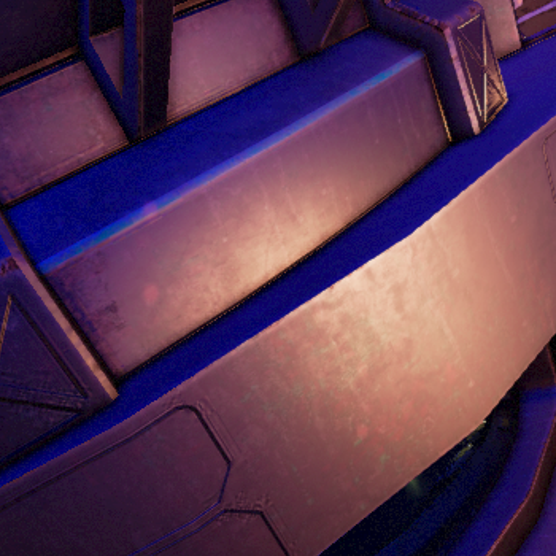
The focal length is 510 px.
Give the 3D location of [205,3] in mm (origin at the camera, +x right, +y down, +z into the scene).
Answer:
(-204, -756, 1530)

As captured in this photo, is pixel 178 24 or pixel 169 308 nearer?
pixel 169 308

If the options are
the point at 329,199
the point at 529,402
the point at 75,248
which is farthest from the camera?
the point at 529,402

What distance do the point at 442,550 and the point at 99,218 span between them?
8.08 ft

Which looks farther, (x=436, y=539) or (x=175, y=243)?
(x=436, y=539)

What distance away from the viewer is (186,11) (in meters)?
1.50

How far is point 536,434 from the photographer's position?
3.09m

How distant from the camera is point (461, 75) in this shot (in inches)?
75.1

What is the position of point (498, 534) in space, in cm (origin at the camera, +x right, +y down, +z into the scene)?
(117, 137, 258)

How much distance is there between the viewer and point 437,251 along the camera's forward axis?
54.5 inches

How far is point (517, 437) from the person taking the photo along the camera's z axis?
3.13m

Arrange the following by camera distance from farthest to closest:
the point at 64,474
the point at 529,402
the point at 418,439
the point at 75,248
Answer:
1. the point at 529,402
2. the point at 418,439
3. the point at 75,248
4. the point at 64,474

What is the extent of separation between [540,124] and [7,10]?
1.51 m

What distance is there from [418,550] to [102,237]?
7.41 ft

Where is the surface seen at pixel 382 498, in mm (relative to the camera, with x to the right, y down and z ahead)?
(297, 633, 1390)

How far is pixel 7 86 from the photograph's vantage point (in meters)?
1.29

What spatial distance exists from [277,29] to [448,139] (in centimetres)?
76

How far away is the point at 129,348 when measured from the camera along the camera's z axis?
130 centimetres

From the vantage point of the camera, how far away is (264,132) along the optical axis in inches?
58.1

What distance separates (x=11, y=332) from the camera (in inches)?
43.2

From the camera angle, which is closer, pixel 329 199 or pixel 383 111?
pixel 329 199

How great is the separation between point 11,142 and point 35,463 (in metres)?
0.78

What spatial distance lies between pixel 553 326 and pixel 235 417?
1.21 meters
